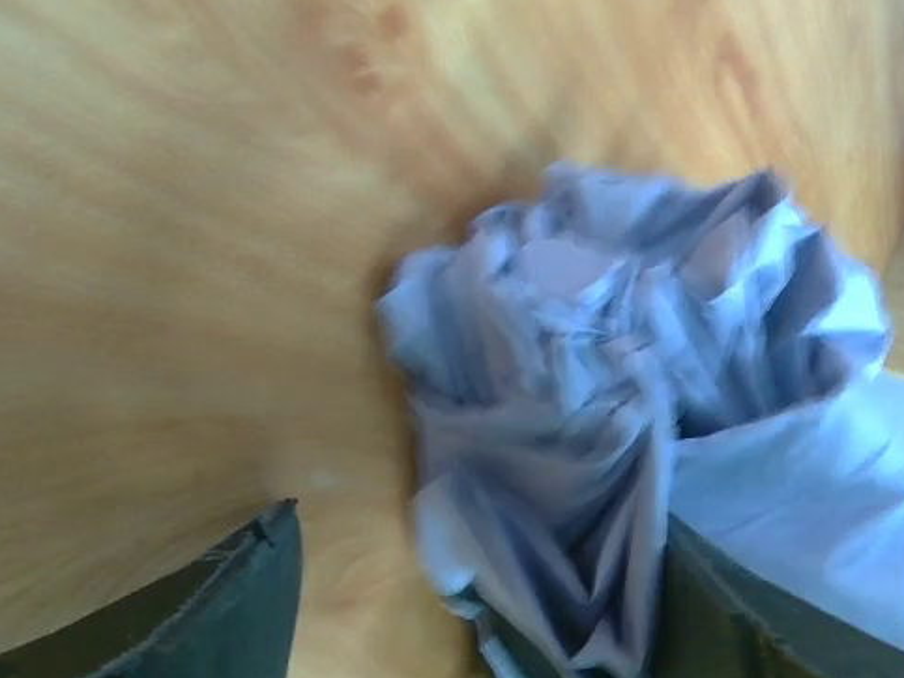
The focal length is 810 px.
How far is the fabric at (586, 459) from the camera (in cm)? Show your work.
Physical size: about 8.9 cm
Opposite edges: (421, 488), (872, 409)
Size in pixels = sqrt((872 - 421)^2 + (488 - 409)^2) = 458 px
Depth = focal length * physical size / size in pixels = 810 * 8.9 / 458 = 15.7 cm
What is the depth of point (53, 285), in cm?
10.6
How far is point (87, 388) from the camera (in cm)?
11.4
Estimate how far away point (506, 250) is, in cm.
15.9
